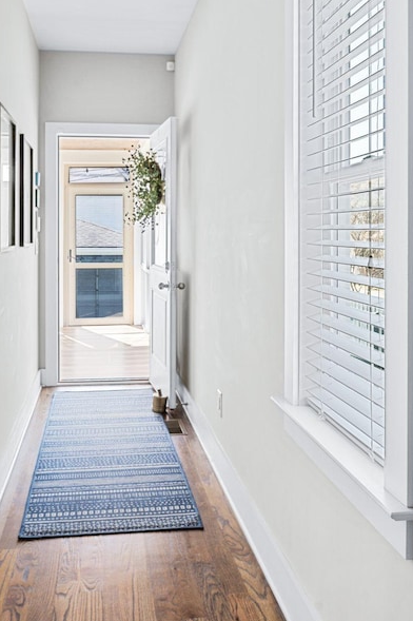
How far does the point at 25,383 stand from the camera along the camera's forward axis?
409 cm

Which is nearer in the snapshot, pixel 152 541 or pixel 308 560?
pixel 308 560

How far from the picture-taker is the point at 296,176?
76.6 inches

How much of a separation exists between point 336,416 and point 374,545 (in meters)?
0.37

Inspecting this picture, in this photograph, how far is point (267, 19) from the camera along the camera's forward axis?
7.38 feet

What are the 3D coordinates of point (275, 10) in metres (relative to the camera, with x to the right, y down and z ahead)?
(0.24, -1.04, 2.14)

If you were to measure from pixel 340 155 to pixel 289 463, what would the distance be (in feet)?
3.24

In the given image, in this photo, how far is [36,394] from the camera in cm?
460

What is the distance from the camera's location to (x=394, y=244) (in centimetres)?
127

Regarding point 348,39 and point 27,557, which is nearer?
point 348,39

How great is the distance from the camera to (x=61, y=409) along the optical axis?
4354 millimetres

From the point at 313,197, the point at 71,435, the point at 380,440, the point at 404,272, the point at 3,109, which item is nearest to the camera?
the point at 404,272

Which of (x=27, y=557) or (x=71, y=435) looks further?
(x=71, y=435)

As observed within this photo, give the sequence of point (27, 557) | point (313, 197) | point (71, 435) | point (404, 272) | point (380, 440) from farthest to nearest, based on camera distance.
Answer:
point (71, 435)
point (27, 557)
point (313, 197)
point (380, 440)
point (404, 272)

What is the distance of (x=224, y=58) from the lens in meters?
3.00

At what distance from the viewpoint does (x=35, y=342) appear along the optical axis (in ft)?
15.3

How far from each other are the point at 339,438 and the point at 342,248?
492mm

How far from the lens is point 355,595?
1606 mm

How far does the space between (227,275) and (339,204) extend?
133 cm

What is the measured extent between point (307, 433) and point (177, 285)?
8.33 ft

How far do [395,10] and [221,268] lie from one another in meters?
2.01

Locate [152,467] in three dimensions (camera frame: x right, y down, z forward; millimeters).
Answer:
(-278, 780, 3340)

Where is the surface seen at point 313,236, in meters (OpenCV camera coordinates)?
(0.31, -0.22, 1.89)
